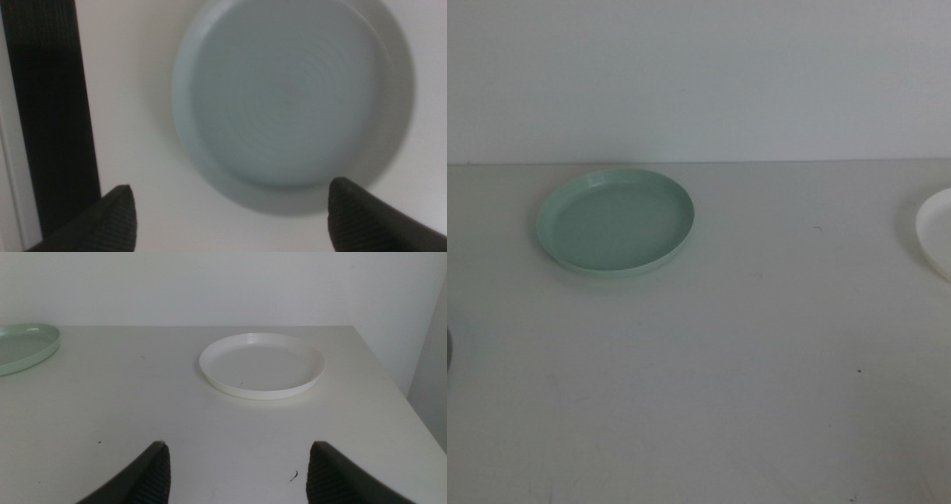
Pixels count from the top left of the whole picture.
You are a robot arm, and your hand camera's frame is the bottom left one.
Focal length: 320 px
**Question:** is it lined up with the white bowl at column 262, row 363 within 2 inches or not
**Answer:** No

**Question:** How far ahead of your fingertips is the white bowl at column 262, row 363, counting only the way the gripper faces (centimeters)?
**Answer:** Around 36.9 centimeters forward.

